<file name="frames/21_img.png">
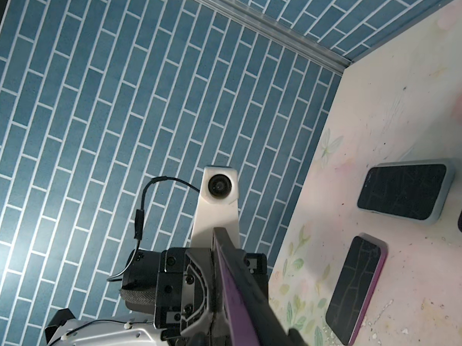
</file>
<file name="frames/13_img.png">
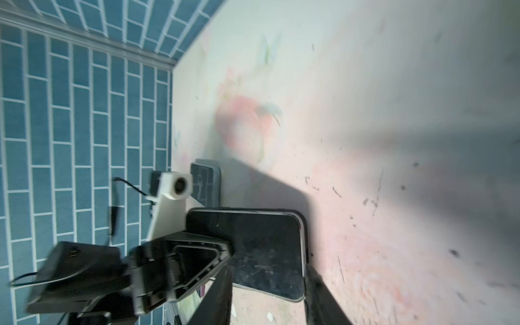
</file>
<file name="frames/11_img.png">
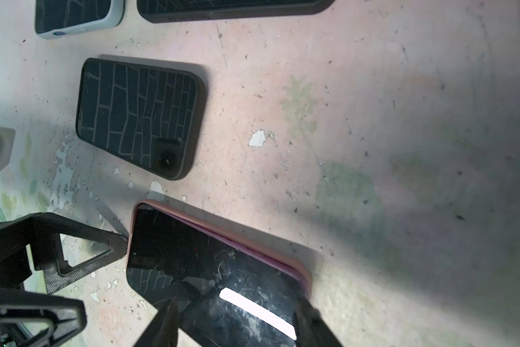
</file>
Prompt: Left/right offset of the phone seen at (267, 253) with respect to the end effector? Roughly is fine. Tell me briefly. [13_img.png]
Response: 5mm right, more or less.

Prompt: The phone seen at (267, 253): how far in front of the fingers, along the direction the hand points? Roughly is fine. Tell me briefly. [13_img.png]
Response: About 61mm.

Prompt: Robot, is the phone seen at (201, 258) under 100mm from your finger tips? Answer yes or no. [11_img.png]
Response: yes

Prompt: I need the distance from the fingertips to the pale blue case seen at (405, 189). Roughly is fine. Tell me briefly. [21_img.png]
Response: Something like 356mm.

